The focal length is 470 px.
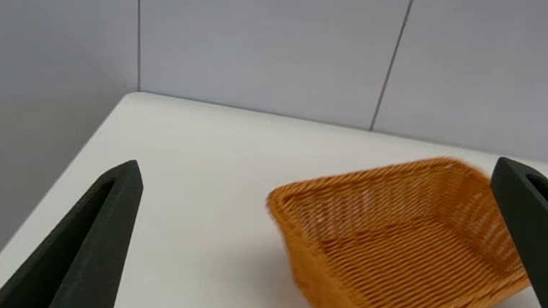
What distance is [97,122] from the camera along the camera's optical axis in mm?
824

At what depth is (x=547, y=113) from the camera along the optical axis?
0.783 metres

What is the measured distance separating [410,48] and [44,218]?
56.6 cm

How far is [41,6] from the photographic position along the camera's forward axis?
2.388ft

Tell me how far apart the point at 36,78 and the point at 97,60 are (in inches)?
4.48

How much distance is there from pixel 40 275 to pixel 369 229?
0.501 meters

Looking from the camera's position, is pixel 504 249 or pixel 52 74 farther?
pixel 52 74

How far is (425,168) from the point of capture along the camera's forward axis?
1.842 feet

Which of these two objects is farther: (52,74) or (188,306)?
(52,74)

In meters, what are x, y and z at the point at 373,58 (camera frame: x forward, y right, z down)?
(0.747, 0.158, -0.150)

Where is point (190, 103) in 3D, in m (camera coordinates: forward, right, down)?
(0.780, -0.136, -0.082)

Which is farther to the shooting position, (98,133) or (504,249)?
(98,133)

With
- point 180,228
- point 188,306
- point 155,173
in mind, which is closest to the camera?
point 188,306

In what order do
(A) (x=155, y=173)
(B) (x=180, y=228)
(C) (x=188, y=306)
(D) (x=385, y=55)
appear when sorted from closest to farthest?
1. (C) (x=188, y=306)
2. (B) (x=180, y=228)
3. (A) (x=155, y=173)
4. (D) (x=385, y=55)

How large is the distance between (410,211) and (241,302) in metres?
0.259

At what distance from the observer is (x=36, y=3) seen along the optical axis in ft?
2.385

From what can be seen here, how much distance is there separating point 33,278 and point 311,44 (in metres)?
0.693

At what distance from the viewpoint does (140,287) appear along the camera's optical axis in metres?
0.433

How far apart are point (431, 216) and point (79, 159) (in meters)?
0.458

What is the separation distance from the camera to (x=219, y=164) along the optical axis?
0.639m

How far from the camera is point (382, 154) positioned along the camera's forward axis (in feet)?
2.454

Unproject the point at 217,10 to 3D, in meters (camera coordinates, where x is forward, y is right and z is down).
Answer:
(0.721, -0.083, -0.213)

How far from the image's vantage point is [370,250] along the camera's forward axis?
0.529 meters
